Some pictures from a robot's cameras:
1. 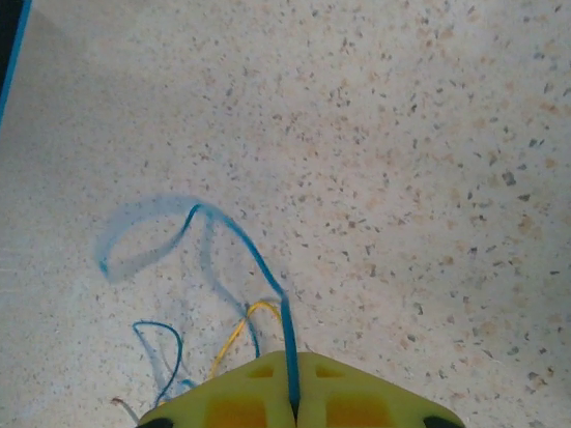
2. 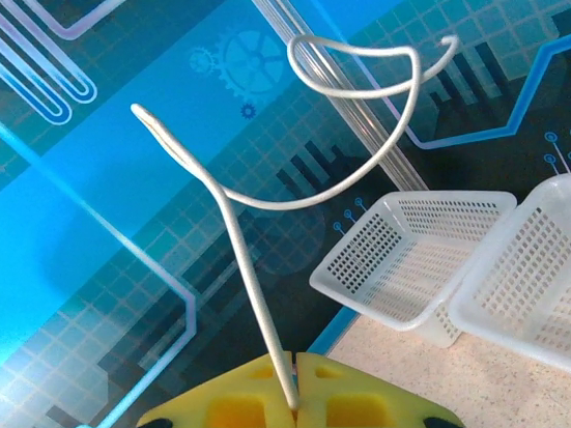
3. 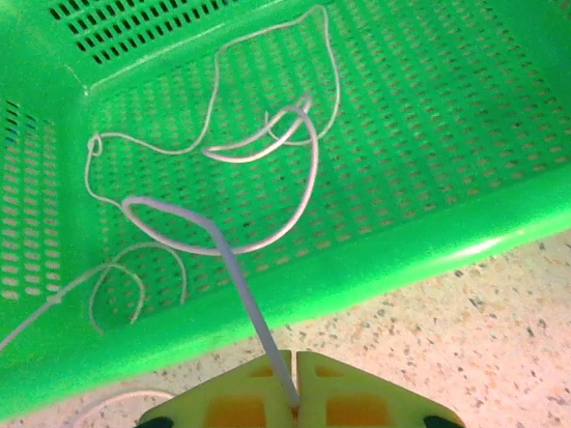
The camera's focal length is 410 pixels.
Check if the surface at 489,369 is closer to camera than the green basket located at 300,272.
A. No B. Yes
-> A
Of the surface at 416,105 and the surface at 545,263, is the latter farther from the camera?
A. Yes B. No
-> B
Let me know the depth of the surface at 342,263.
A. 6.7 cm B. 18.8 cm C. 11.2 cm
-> C
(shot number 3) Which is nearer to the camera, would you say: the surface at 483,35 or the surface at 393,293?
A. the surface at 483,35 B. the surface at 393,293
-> B
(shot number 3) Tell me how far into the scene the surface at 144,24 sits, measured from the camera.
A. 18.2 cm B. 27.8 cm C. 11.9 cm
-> B
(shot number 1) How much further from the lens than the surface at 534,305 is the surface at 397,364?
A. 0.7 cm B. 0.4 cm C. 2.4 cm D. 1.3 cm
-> C
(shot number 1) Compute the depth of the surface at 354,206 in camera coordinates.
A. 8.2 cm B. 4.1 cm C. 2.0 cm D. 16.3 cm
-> D
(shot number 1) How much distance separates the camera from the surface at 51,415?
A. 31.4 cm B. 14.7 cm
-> A
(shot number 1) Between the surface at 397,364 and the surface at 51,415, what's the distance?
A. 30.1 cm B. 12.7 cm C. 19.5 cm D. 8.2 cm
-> A
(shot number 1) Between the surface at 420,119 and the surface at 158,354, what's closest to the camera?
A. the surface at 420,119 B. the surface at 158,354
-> A
